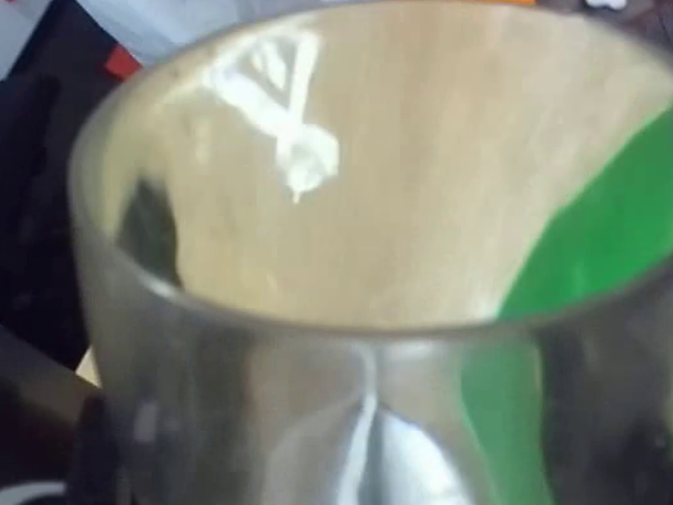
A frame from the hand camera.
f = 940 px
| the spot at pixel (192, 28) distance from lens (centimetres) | 72 |
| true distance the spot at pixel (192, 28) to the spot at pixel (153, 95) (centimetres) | 59 |
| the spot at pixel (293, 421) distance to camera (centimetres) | 11 |
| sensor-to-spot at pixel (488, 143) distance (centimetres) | 17 |
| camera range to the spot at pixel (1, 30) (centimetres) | 213 |
